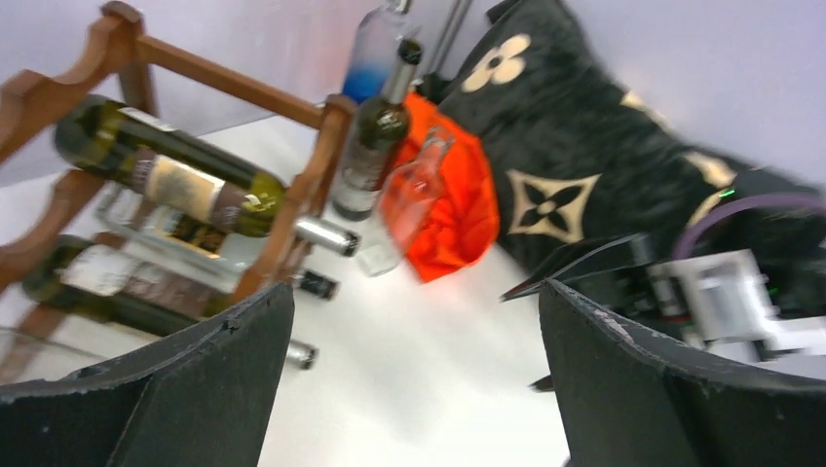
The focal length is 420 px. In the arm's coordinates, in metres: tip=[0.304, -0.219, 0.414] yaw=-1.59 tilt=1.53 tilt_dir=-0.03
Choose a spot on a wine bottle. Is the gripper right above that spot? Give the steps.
Wine bottle: at (116, 141)
Going straight down, the gripper lands at: (296, 464)
Gap right in the picture ~ -0.221 m
Gap up in the picture ~ 0.226 m
Picture right, in the arm's axes = (cos(yaw), sin(yaw)) = (cos(-1.59), sin(-1.59)) = (-0.019, -1.000)
Picture up, in the arm's axes = (-sin(yaw), cos(yaw)) = (1.000, -0.019)
Move = gap right * picture right + gap up * picture up = -0.221 * (-0.019, -1.000) + 0.226 * (1.000, -0.019) = (0.230, 0.217) m
New position = tip + move = (0.304, -0.219) + (0.230, 0.217) = (0.534, -0.002) m
Distance to move = sqrt(0.230**2 + 0.217**2) = 0.316 m
Lined up (within 0.02 m)? 0.316 >= 0.02, so no
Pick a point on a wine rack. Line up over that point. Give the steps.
Wine rack: at (38, 97)
Going straight down, the gripper lands at: (296, 464)
Gap right in the picture ~ -0.246 m
Gap up in the picture ~ 0.192 m
Picture right, in the arm's axes = (cos(yaw), sin(yaw)) = (cos(-1.59), sin(-1.59)) = (-0.019, -1.000)
Picture up, in the arm's axes = (-sin(yaw), cos(yaw)) = (1.000, -0.019)
Move = gap right * picture right + gap up * picture up = -0.246 * (-0.019, -1.000) + 0.192 * (1.000, -0.019) = (0.197, 0.242) m
New position = tip + move = (0.304, -0.219) + (0.197, 0.242) = (0.501, 0.023) m
Distance to move = sqrt(0.197**2 + 0.242**2) = 0.312 m
Lined up already (within 0.02 m)? 0.312 >= 0.02, so no
